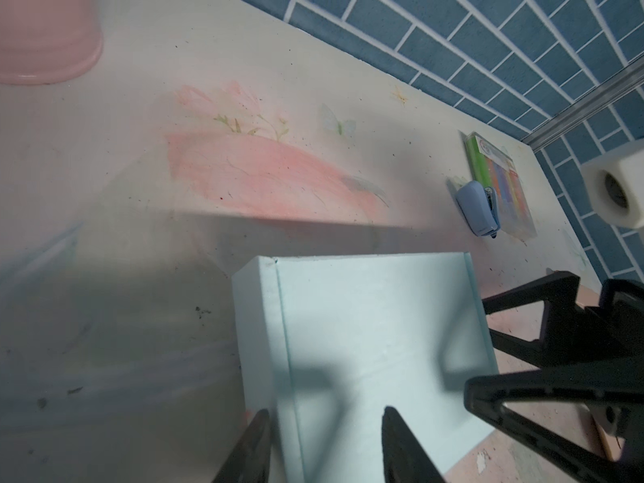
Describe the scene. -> A pale box sits on a light surface marked with pinkish stains, with black gripper fingers around it. A small blue object and a flat, colourful item with a green edge lie further back. Blue tiles with pale grout lines run along the back.
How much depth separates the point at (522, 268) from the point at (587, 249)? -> 234mm.
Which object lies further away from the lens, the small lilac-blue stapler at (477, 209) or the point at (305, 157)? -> The small lilac-blue stapler at (477, 209).
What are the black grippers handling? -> The black grippers are at a pale, white-to-light-blue box.
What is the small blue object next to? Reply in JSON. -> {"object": "small blue object", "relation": "next to", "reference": "flat colourful item with a green edge"}
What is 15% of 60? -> It's 9.
